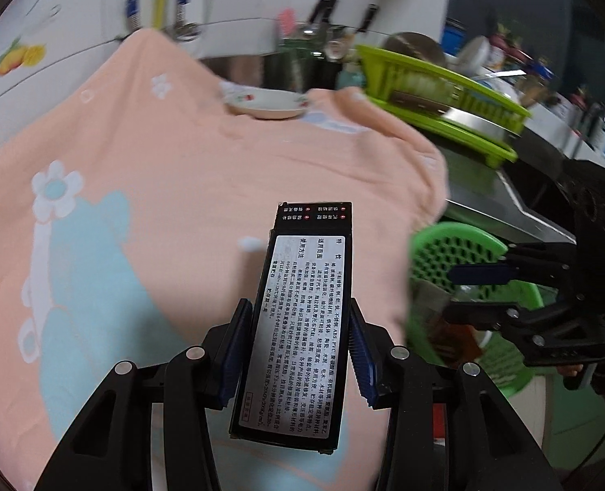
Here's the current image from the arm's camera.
For this photo, is the point at [285, 192] or the point at [396, 73] closer to the camera?
Answer:
The point at [285, 192].
For this photo, is the point at [188, 311] or the point at [297, 38] closer to the camera?
Answer:
The point at [188, 311].
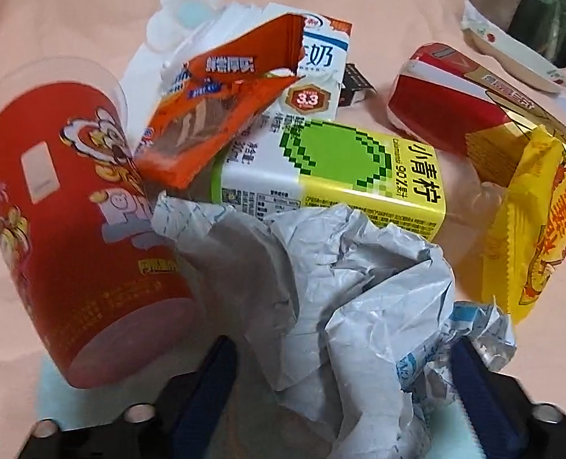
For this photo, is the point at [563, 273] or the point at [414, 240] closer to the camera?
Answer:
The point at [414, 240].
For this photo, is the point at [405, 134] or the point at [505, 414] closer to the camera?
Answer:
The point at [505, 414].
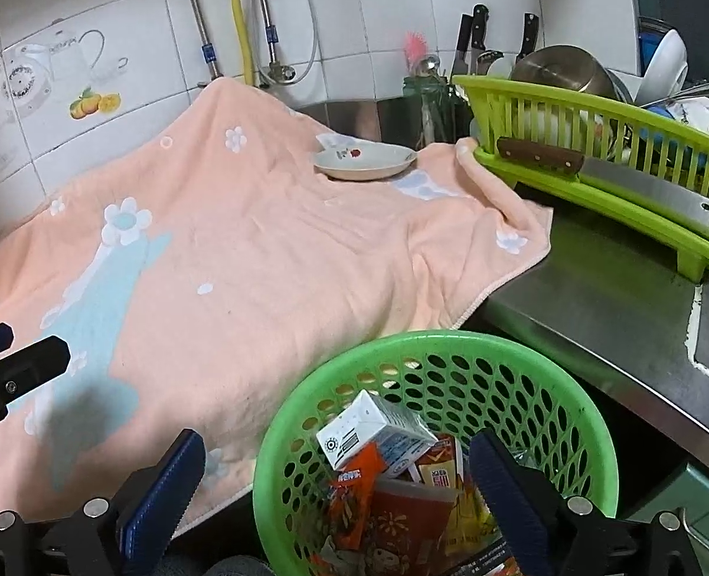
For this photo, is the point at [434, 389] or the point at [121, 163] closer to the camera?
Answer:
The point at [434, 389].
For this photo, is the point at [130, 503] or the point at [270, 409] closer to the camera?
Answer:
The point at [130, 503].
